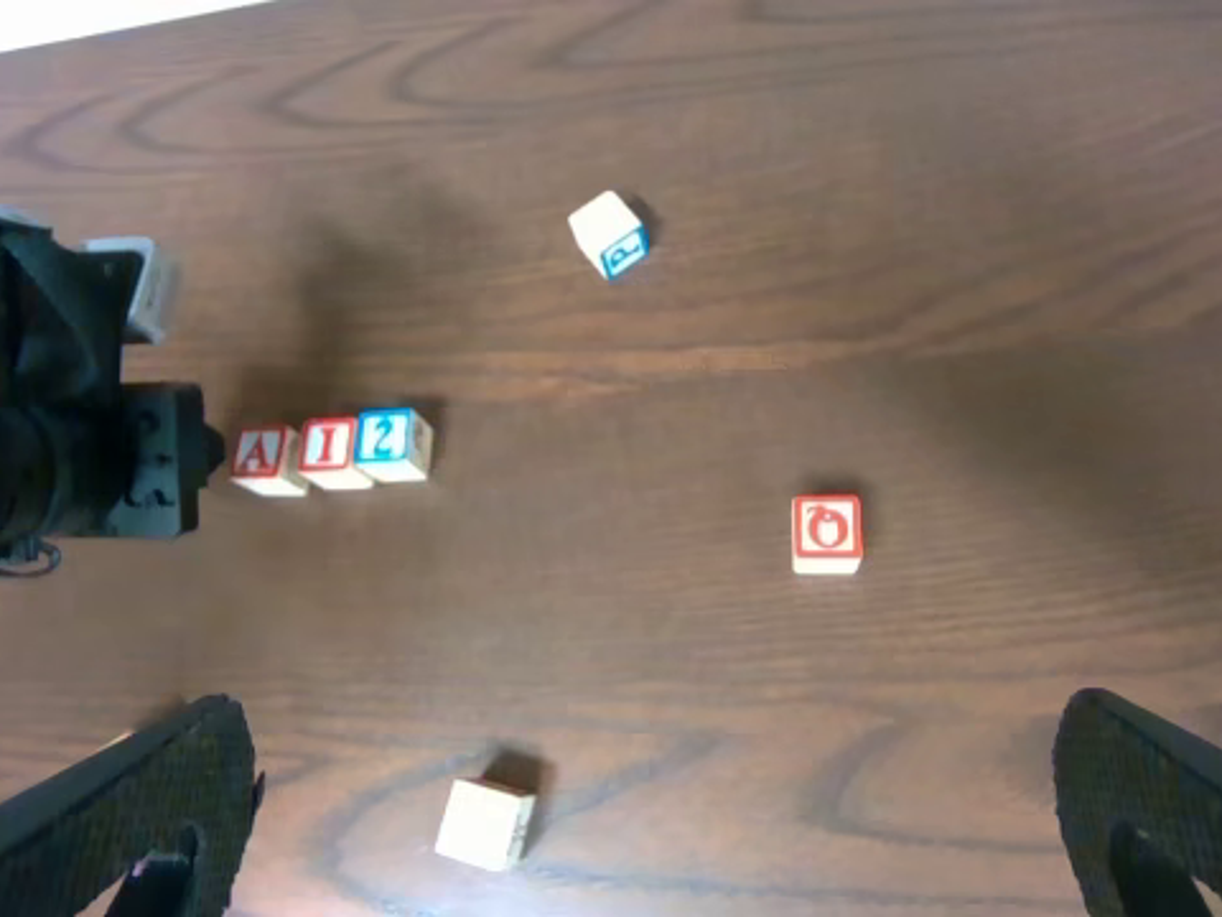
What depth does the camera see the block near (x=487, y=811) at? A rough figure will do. Roughly 14 inches from the viewpoint.
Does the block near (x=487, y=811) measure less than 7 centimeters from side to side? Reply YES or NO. YES
